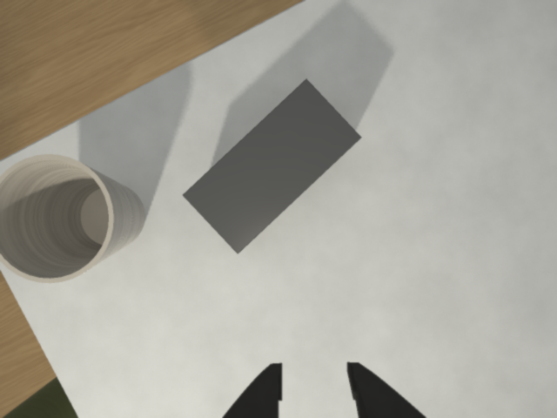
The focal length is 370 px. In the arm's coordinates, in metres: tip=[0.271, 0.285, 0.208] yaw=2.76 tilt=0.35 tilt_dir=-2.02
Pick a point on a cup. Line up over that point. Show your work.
Cup: pixel (63, 218)
Where the gripper would land: (293, 280)
Error right in the image ≈ -0.182 m
Error up in the image ≈ 0.058 m
Image right, in the arm's axes = (cos(yaw), sin(yaw)) = (cos(2.76), sin(2.76)) = (-0.928, 0.372)
Image up, in the arm's axes = (-sin(yaw), cos(yaw)) = (-0.372, -0.928)
Move = error right · image right + error up · image up = -0.182 · (-0.928, 0.372) + 0.058 · (-0.372, -0.928) = (0.147, -0.122) m
New position = tip + move = (0.271, 0.285) + (0.147, -0.122) = (0.418, 0.163) m
Length of the move = √(0.147² + (-0.122)²) = 0.191 m
Lined up already (within 0.02 m)? 0.191 ≥ 0.02, so no
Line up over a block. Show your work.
Block: pixel (271, 166)
Where the gripper would land: (293, 280)
Error right in the image ≈ -0.016 m
Error up in the image ≈ 0.091 m
Image right, in the arm's axes = (cos(yaw), sin(yaw)) = (cos(2.76), sin(2.76)) = (-0.928, 0.372)
Image up, in the arm's axes = (-sin(yaw), cos(yaw)) = (-0.372, -0.928)
Move = error right · image right + error up · image up = -0.016 · (-0.928, 0.372) + 0.091 · (-0.372, -0.928) = (-0.019, -0.090) m
New position = tip + move = (0.271, 0.285) + (-0.019, -0.090) = (0.252, 0.195) m
Length of the move = √((-0.019)² + (-0.090)²) = 0.092 m
Lined up already (within 0.02 m)? 0.092 ≥ 0.02, so no
